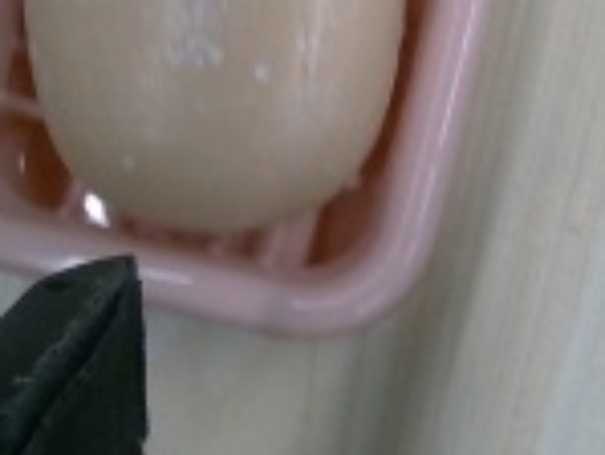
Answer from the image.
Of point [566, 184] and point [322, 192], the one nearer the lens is point [322, 192].
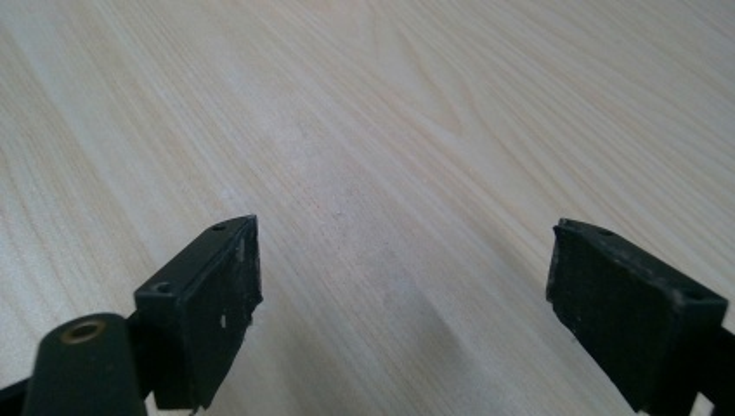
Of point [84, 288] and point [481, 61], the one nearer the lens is point [84, 288].
